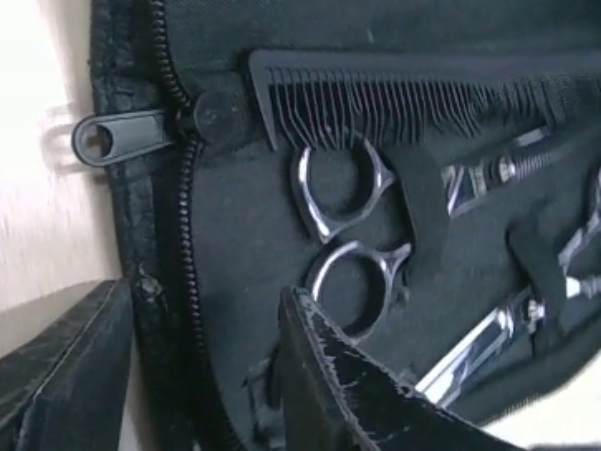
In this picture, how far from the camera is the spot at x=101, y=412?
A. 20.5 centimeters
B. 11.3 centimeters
B.
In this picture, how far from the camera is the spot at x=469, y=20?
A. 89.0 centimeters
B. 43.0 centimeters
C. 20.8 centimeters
C.
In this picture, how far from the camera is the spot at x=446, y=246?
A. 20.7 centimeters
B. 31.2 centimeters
A.
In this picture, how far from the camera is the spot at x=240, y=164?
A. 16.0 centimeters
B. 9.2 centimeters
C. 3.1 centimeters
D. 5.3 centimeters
A.
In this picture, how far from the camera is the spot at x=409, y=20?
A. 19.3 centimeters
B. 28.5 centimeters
A.
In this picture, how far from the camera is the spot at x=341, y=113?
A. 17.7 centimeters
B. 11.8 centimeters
A.
